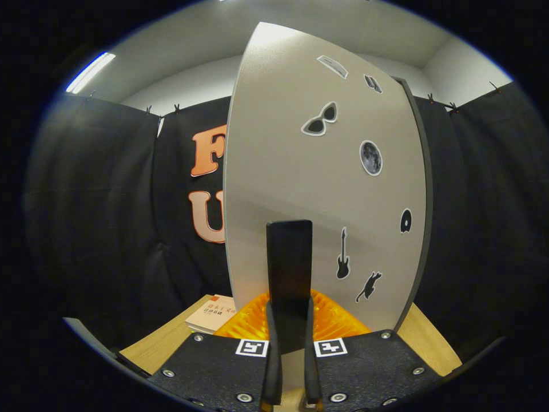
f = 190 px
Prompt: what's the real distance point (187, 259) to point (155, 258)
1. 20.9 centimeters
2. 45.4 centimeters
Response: 1.

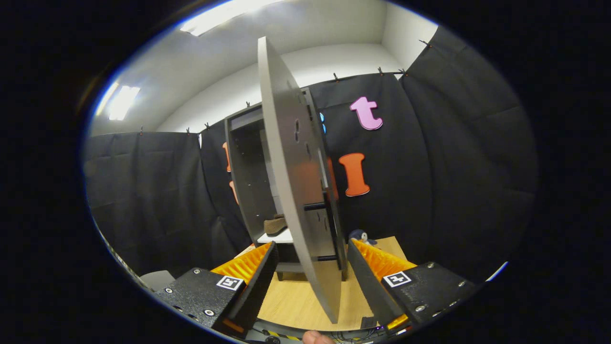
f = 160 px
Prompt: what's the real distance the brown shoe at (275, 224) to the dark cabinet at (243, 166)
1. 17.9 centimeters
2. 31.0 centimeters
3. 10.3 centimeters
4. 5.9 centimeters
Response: 2.

